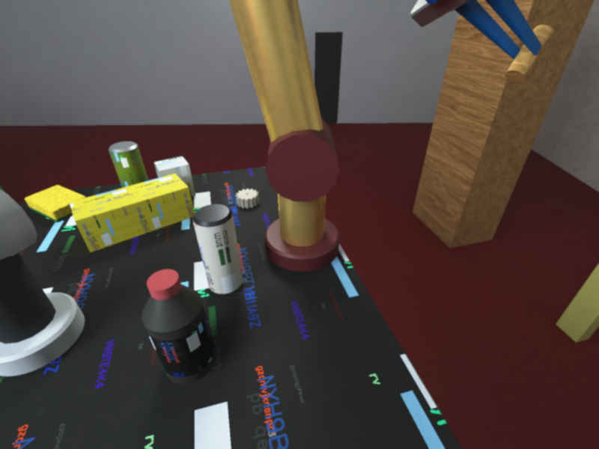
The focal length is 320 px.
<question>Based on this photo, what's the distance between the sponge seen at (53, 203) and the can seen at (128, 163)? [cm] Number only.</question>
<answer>18.7</answer>
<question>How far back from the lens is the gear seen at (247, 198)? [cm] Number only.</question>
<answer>68.3</answer>
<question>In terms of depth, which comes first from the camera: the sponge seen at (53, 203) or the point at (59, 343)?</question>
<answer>point at (59, 343)</answer>
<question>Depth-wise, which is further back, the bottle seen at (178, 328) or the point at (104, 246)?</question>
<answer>point at (104, 246)</answer>
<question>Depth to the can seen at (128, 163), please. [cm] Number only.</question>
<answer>63.4</answer>
